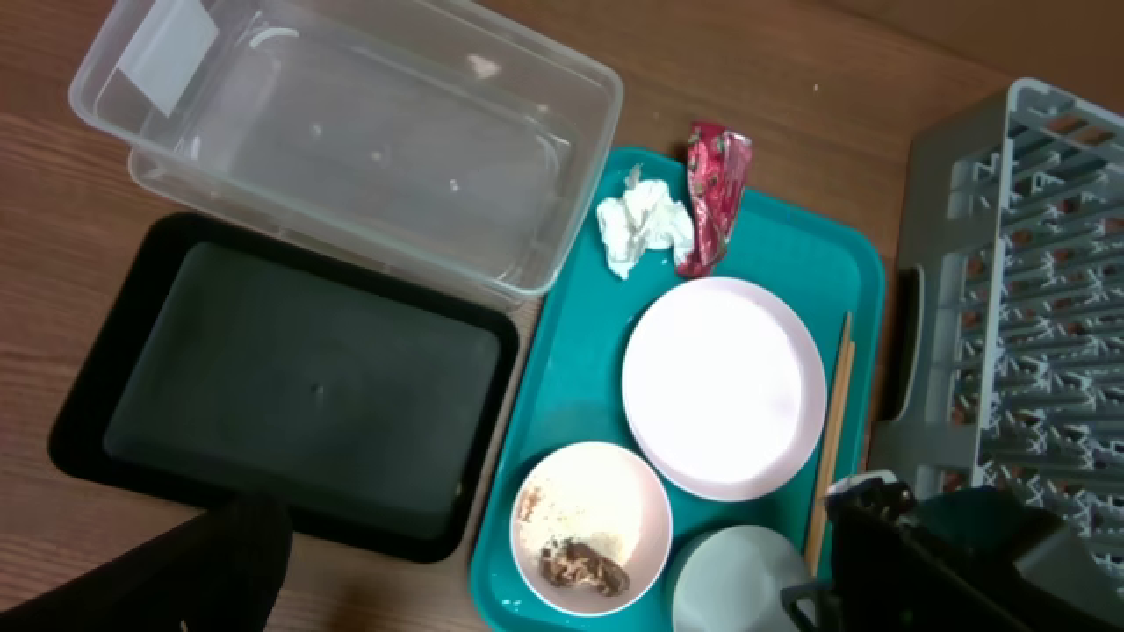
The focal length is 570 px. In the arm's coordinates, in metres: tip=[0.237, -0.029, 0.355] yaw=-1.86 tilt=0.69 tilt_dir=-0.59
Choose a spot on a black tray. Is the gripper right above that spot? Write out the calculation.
Black tray: pixel (290, 376)
Where the gripper would land: (453, 448)
Error right in the image ≈ -0.122 m
Error up in the image ≈ 0.051 m
Image right, in the arm's axes = (cos(yaw), sin(yaw)) = (cos(-1.86), sin(-1.86)) = (-0.285, -0.958)
Image up, in the arm's axes = (-sin(yaw), cos(yaw)) = (0.958, -0.285)
Move = error right * image right + error up * image up = -0.122 * (-0.285, -0.958) + 0.051 * (0.958, -0.285) = (0.084, 0.102) m
New position = tip + move = (0.237, -0.029) + (0.084, 0.102) = (0.321, 0.073) m
Distance to move = sqrt(0.084^2 + 0.102^2) = 0.132 m
Lined up (within 0.02 m)? 0.132 >= 0.02, so no
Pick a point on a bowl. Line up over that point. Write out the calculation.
Bowl: pixel (590, 499)
Where the gripper would land: (453, 448)
Error right in the image ≈ 0.106 m
Error up in the image ≈ -0.038 m
Image right, in the arm's axes = (cos(yaw), sin(yaw)) = (cos(-1.86), sin(-1.86)) = (-0.285, -0.958)
Image up, in the arm's axes = (-sin(yaw), cos(yaw)) = (0.958, -0.285)
Move = error right * image right + error up * image up = 0.106 * (-0.285, -0.958) + (-0.038) * (0.958, -0.285) = (-0.067, -0.091) m
New position = tip + move = (0.237, -0.029) + (-0.067, -0.091) = (0.170, -0.120) m
Distance to move = sqrt((-0.067)^2 + (-0.091)^2) = 0.113 m
Lined up before moving (within 0.02 m)? 0.113 >= 0.02, so no
